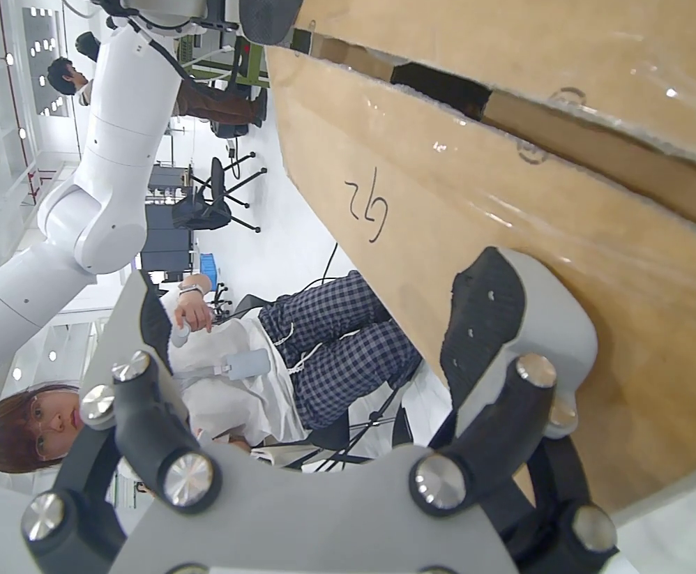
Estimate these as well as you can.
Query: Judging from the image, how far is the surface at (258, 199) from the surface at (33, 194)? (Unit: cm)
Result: 485.1 centimeters
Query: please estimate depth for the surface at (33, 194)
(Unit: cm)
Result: I'd estimate 492.8 centimeters.
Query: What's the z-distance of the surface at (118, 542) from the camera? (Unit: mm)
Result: About 62 millimeters.
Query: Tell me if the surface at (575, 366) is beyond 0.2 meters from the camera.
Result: nope
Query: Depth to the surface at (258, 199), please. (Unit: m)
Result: Its depth is about 3.034 meters.
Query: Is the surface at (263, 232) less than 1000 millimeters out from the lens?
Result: nope
